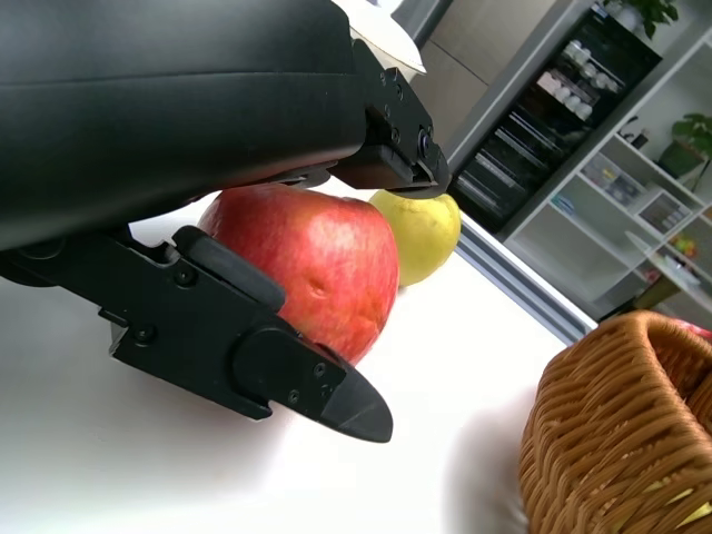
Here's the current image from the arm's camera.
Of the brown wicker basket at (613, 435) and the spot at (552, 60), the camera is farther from the spot at (552, 60).
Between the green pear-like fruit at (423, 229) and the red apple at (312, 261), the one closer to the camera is the red apple.
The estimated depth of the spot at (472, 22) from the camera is 3111mm.
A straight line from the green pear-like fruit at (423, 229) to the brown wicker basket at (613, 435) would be 135mm long.
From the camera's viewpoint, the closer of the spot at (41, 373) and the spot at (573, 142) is the spot at (41, 373).
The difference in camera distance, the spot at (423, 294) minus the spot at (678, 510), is 180mm.
